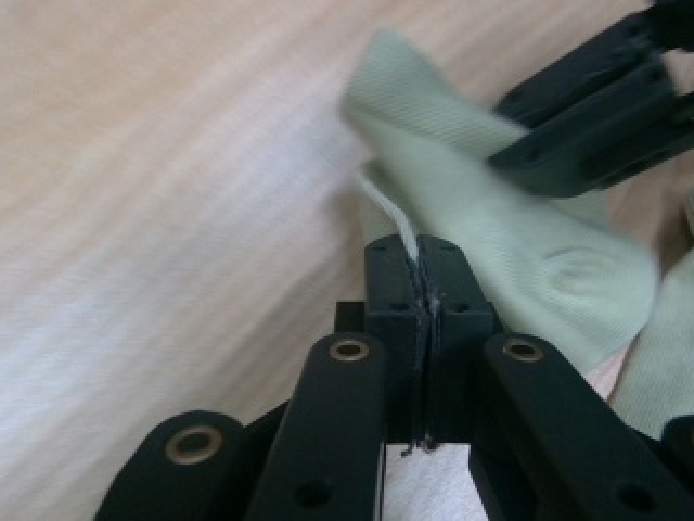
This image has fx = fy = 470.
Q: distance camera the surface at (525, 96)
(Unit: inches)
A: 3.9 in.
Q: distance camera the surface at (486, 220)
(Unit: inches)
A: 4.2 in.
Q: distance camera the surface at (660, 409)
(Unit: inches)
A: 4.8 in.
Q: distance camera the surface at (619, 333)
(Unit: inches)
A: 4.8 in.
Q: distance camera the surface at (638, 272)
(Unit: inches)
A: 4.6 in.
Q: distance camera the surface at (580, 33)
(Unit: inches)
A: 6.9 in.
